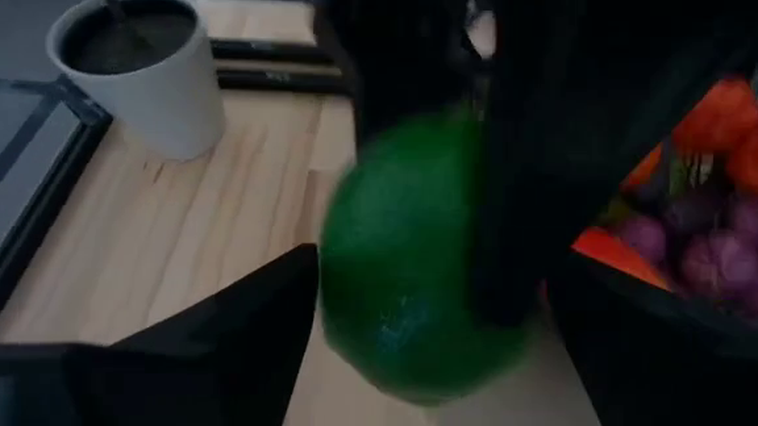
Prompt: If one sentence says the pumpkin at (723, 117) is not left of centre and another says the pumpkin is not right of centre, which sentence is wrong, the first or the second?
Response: the second

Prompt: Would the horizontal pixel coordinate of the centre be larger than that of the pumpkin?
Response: no

